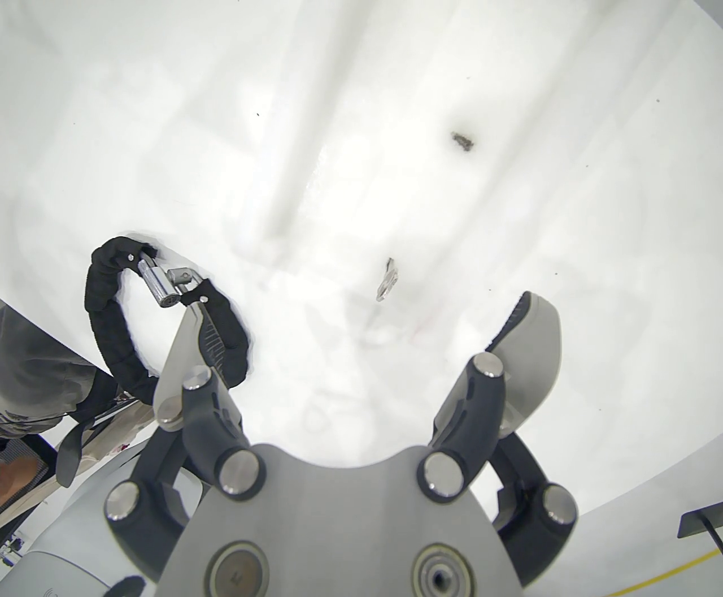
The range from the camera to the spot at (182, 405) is eighty-two millimetres.
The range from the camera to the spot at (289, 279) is two hundred fifty-one millimetres.
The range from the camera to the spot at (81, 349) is three hundred seventy-one millimetres.
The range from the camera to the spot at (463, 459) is sixty-four millimetres.
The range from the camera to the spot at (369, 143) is one hundred eighty-nine millimetres.
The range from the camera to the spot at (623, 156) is one hundred fifty-five millimetres.
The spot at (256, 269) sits two hundred fifty-four millimetres from the camera.
